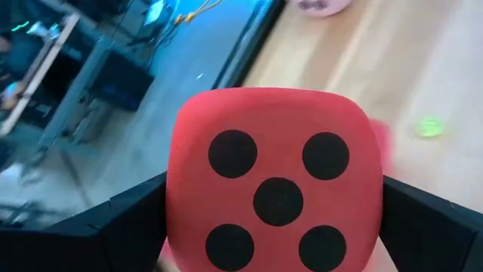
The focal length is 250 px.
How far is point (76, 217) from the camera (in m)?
0.065
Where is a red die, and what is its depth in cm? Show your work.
Location: (274, 189)
Endpoints: (167, 180), (382, 180)
Span in pixels = 382 − 167 = 215 px
Actual span ≈ 7.7 cm
Depth = focal length × actual span ÷ span in pixels = 250 × 7.7 ÷ 215 = 9.0 cm
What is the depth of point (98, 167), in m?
2.437
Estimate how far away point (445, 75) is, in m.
0.251
